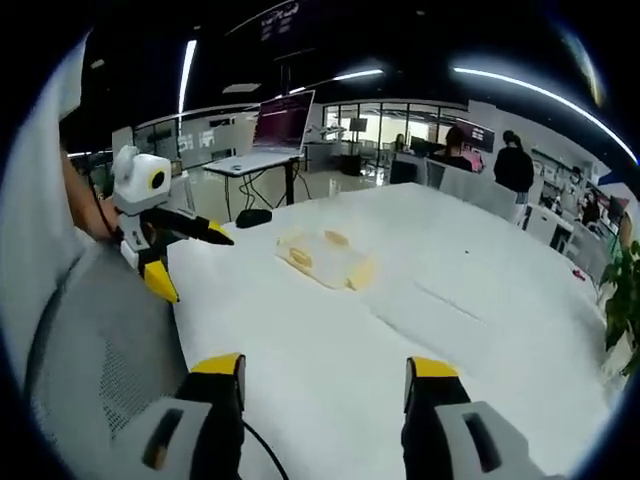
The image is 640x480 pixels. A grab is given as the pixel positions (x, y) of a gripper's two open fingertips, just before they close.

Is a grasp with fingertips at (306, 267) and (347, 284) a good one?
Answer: No

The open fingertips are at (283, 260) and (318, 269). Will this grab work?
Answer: Yes

